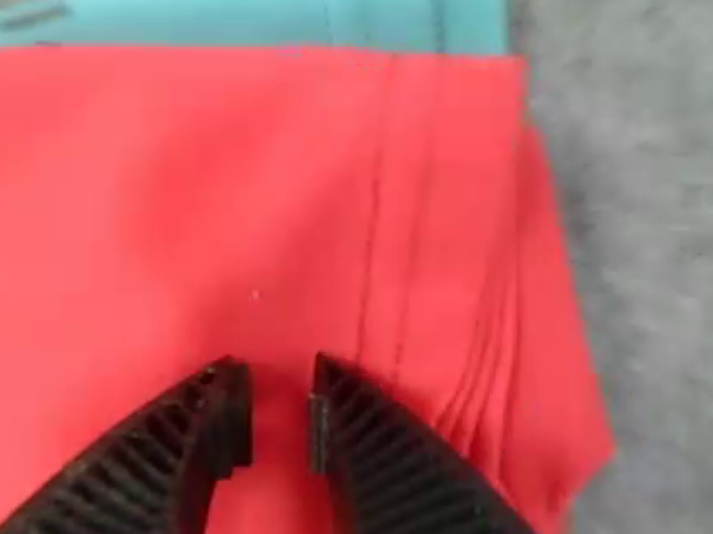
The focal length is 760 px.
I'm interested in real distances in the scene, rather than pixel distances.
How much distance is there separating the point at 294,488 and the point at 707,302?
0.089 m

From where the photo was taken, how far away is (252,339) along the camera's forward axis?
0.133m

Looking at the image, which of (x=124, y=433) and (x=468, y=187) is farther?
(x=468, y=187)

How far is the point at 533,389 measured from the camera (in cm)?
14.1

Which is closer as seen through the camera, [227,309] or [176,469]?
[176,469]

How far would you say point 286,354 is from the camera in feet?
0.440

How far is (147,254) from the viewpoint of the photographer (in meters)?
0.126

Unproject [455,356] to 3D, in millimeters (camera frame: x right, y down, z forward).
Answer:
(17, 16, 135)

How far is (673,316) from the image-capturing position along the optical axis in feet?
0.513

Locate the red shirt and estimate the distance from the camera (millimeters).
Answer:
(19,226), 123 millimeters

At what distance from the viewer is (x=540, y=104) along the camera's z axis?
0.145 metres

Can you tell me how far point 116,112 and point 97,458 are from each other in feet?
0.183

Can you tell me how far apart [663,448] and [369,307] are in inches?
2.90

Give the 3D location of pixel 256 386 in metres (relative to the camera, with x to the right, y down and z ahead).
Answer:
(-0.018, 0.021, 0.135)

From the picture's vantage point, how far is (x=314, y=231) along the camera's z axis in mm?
130

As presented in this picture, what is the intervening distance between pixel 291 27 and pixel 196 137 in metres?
0.024

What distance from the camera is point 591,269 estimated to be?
152 millimetres

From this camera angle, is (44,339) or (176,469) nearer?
(176,469)
